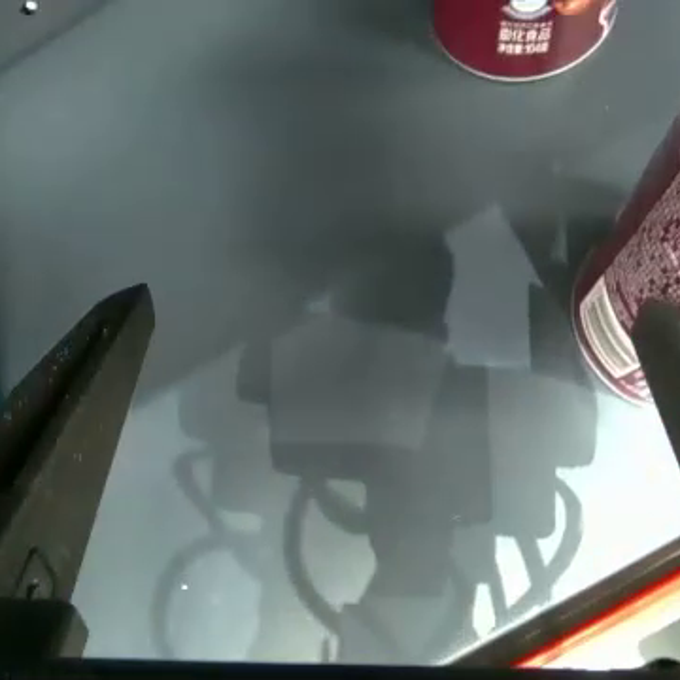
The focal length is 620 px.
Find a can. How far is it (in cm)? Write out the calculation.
Position in the image: (514, 40)
Endpoints: (439, 40), (601, 40)
Apparent span = 601 - 439 = 162 px
Actual span ≈ 5.5 cm
Distance = focal length · actual span / apparent span = 620 · 5.5 / 162 = 21.0 cm
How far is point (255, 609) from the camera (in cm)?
19.6
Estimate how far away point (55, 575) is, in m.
0.087
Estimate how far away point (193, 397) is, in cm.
21.1
